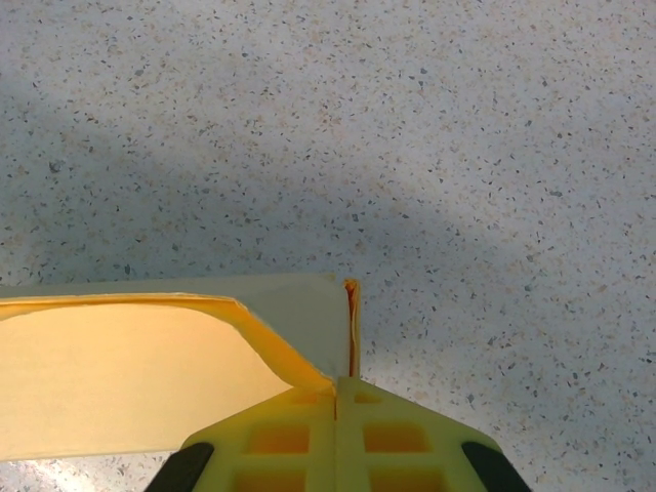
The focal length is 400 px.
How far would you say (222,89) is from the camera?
0.236m

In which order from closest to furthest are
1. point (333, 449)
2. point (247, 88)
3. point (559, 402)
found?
point (333, 449), point (559, 402), point (247, 88)

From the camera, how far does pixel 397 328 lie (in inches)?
8.30

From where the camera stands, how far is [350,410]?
74 mm

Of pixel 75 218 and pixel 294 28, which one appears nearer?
pixel 75 218

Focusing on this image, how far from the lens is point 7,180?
21.5 cm

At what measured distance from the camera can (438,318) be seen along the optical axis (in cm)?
21.3

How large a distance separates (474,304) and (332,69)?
162 mm

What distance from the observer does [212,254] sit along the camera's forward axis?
0.701ft

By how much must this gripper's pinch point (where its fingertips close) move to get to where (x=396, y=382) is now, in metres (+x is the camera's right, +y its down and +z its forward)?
(0.033, 0.033, 0.112)

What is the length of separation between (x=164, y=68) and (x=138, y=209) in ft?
0.292

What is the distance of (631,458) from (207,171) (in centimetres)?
27.0

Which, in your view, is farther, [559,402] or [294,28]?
[294,28]

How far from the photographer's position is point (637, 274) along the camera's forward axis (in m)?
0.226

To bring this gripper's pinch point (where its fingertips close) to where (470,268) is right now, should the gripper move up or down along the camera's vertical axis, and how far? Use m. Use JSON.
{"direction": "up", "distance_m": 0.025}

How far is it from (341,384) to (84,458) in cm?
17.1

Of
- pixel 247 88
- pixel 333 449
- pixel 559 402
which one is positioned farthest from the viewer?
pixel 247 88

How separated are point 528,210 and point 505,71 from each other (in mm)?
93

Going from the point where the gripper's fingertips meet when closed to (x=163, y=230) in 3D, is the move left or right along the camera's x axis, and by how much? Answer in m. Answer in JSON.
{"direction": "left", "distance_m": 0.090}

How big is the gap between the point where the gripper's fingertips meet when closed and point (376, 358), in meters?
0.118

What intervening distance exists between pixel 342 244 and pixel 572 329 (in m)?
0.133

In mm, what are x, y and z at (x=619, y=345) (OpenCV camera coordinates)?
(158, 52, 216)

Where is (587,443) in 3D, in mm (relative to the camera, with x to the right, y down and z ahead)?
(132, 99, 204)

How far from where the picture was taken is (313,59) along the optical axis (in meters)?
0.245

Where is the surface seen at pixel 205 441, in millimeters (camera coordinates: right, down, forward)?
(-20, 31, 64)

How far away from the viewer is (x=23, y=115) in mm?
225

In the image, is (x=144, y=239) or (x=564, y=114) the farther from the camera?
(x=564, y=114)
